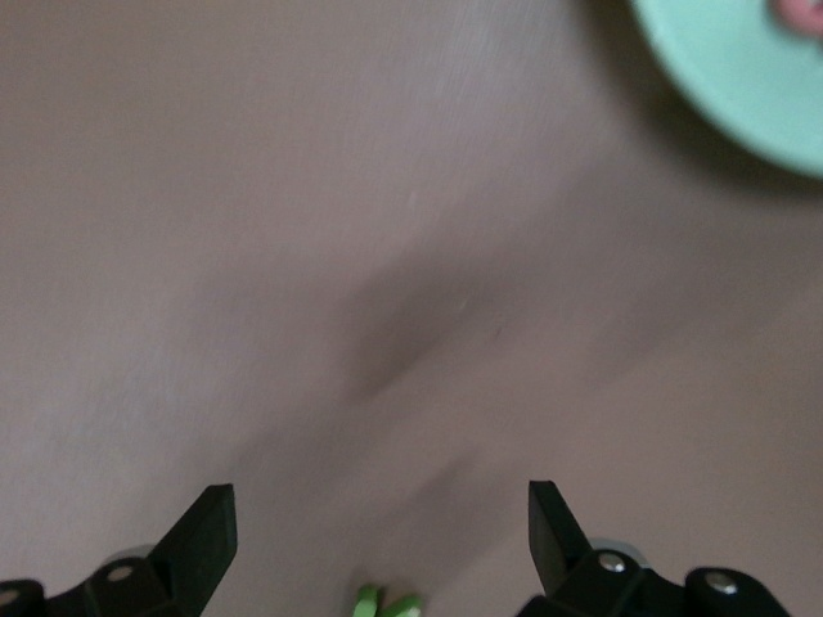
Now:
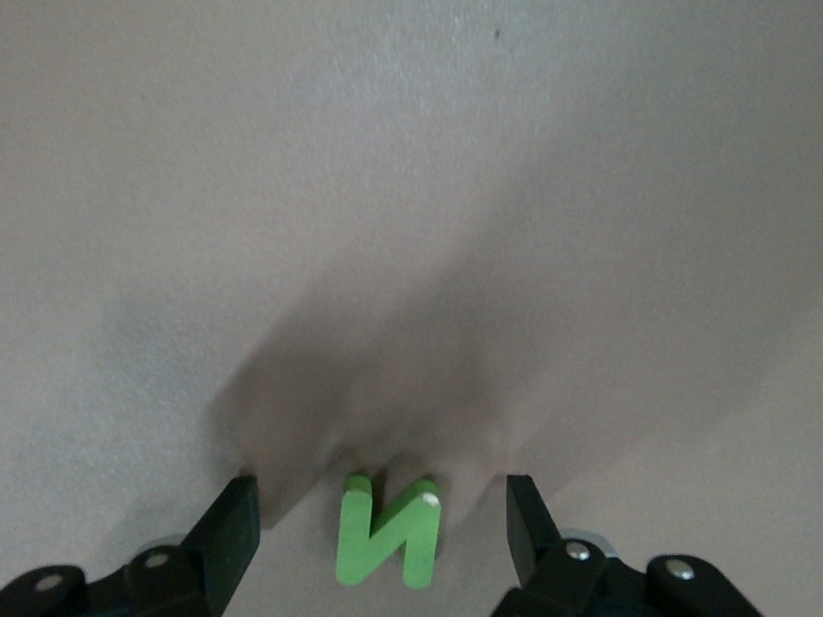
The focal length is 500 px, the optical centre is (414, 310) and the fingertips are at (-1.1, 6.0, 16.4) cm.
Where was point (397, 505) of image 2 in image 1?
[391, 613]
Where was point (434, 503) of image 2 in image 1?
[415, 615]
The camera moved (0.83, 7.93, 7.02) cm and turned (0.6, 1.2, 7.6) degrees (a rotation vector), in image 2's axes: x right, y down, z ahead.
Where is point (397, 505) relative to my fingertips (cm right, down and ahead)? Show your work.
In image 1: (391, 613)
Lens distortion: small
With the camera's turn undone = (391, 613) rotated by (-0.6, -1.2, -7.6) degrees = (421, 621)
Shift in y = 621 - 505 = 116 px
Pixels from centre = 621 - 310 = 311 px
Depth = (focal length * move down - pixels from centre * move ahead) / shift = (500 * 7.93 - 311 * 7.02) / 116 = (3965 - 2183.22) / 116 = 1781.78 / 116 = 15.4 cm
Right of the camera = (x - centre x) * depth / focal length = (397 - 414) * 15.4 / 500 = -0.5 cm
Down from the camera = (y - centre y) * depth / focal length = (505 - 310) * 15.4 / 500 = 6.0 cm
Offset = (right, down, depth) - fingertips = (-0.5, 6.0, 15.4) - (-1.1, 6.0, 16.4) = (0.6, 0.0, -1.0) cm
Between the fingers? yes
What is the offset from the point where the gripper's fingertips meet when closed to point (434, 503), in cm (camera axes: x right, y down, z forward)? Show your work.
In image 1: (415, 615)
Lens distortion: small
With the camera's turn undone = (415, 615) rotated by (-0.6, -1.2, -7.6) degrees = (445, 620)
Shift in y = 620 - 503 = 117 px
Pixels from centre = 620 - 310 = 310 px
Depth = (focal length * move down - pixels from centre * move ahead) / shift = (500 * 7.93 - 310 * 7.02) / 117 = (3965 - 2176.2) / 117 = 1788.8 / 117 = 15.3 cm
Right of the camera = (x - centre x) * depth / focal length = (434 - 414) * 15.3 / 500 = 0.6 cm
Down from the camera = (y - centre y) * depth / focal length = (503 - 310) * 15.3 / 500 = 5.9 cm
Offset = (right, down, depth) - fingertips = (0.6, 5.9, 15.3) - (-1.1, 6.0, 16.4) = (1.7, -0.1, -1.1) cm
Between the fingers? yes
